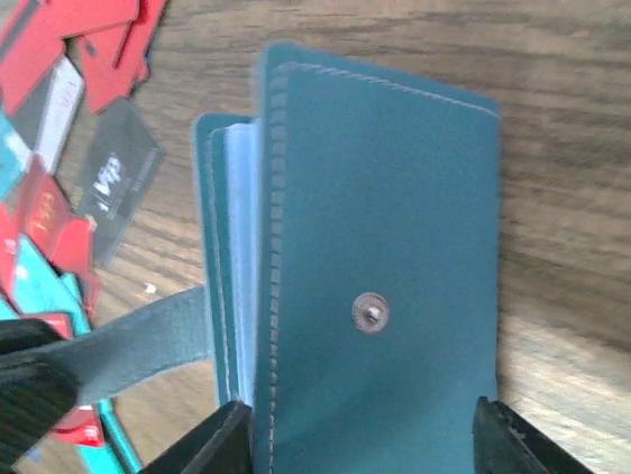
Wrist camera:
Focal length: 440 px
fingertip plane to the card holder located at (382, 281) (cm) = 1.3
